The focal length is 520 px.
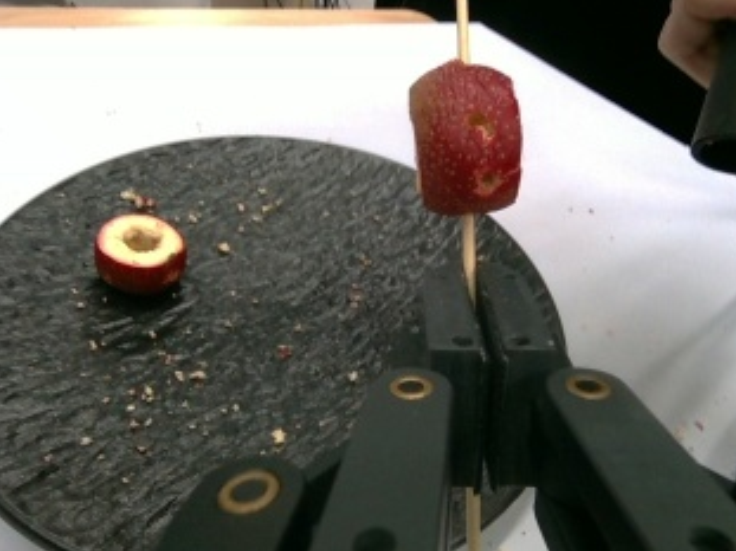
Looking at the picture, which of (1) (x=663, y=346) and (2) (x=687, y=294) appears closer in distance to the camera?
(1) (x=663, y=346)

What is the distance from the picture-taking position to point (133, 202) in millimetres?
222

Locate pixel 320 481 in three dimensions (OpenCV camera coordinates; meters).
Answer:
(-0.006, 0.027, 0.067)

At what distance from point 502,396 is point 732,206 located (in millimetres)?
385

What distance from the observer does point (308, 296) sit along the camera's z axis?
210mm

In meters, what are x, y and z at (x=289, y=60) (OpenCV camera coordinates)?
(-0.058, -0.164, 0.397)

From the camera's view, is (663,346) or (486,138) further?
(663,346)

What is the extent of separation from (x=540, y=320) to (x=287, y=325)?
129 millimetres

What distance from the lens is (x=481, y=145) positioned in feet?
0.289

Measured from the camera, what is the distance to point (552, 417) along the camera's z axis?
0.067m

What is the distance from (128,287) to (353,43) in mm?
340

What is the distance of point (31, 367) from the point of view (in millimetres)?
159

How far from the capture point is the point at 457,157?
0.089 metres

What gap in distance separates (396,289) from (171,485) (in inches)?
4.48

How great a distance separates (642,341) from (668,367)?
0.055ft

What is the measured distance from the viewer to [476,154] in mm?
88

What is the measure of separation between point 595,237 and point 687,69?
0.540ft

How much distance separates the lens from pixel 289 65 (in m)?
0.390

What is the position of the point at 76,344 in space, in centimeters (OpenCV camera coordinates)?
(-9.1, 2.2, 17.1)

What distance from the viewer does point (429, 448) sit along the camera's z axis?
60 millimetres

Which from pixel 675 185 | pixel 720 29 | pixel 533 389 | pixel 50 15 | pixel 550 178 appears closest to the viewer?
pixel 533 389

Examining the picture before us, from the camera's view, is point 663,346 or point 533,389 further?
point 663,346

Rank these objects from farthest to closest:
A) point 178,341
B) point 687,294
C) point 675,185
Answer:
point 675,185, point 687,294, point 178,341
